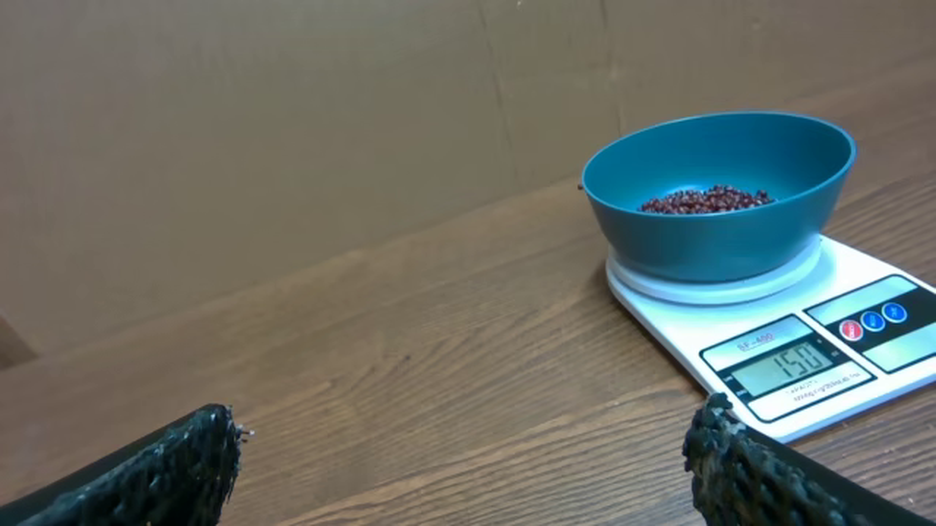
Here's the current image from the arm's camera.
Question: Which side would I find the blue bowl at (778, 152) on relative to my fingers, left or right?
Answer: Right

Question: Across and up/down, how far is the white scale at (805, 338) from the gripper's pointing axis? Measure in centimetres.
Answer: 19.7 centimetres to the right and 8.9 centimetres down

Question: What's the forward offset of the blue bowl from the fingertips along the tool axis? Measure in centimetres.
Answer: 28.5 centimetres

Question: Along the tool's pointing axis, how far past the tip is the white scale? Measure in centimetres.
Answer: 15.9 centimetres

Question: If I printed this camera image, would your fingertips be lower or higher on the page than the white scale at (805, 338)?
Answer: Lower

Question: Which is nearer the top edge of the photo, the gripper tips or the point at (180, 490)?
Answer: The gripper tips

